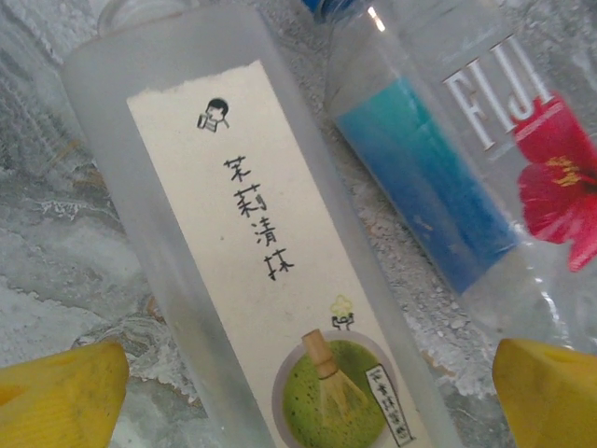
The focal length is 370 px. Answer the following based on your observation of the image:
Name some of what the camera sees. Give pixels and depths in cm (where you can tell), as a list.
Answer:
- marble tabletop (56, 233): 12.8 cm
- clear Fiji bottle (466, 159)
- frosted bottle (252, 261): 8.3 cm

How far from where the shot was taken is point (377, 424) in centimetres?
8.3

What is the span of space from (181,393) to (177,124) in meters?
0.096

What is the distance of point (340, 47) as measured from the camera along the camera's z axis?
0.124m

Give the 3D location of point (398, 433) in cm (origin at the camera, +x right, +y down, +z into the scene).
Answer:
(2.2, 4.9, 8.4)

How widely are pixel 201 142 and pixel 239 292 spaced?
0.035 meters

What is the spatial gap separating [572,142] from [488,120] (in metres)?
0.029

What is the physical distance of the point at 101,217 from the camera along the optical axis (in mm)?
132

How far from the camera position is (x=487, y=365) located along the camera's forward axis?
154 millimetres

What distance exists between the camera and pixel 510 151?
0.107 m

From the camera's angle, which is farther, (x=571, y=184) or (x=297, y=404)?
(x=571, y=184)

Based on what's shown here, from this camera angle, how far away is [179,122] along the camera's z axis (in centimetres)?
8.3

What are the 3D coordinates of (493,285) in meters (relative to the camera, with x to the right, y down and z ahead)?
(0.062, 0.020, 0.119)

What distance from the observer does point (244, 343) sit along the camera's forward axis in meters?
0.081

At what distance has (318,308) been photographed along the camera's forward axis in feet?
0.276

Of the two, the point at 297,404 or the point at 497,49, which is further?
the point at 497,49

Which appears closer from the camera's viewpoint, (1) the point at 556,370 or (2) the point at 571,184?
(1) the point at 556,370

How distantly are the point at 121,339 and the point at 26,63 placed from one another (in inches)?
4.19
